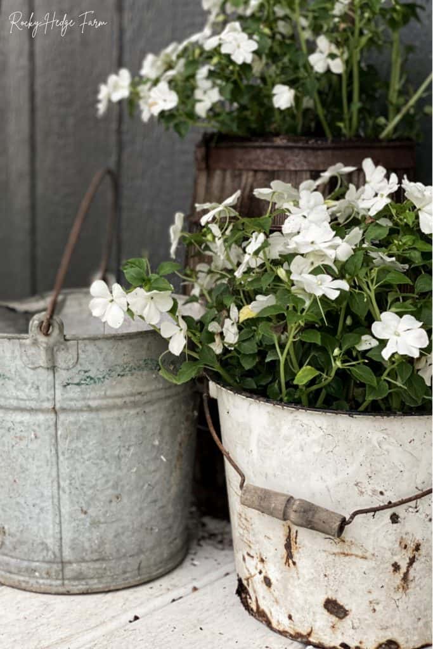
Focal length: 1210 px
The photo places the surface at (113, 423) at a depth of 43.0 in.
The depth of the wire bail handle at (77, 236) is 43.7 in.
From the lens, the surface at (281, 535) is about 40.7 in away.
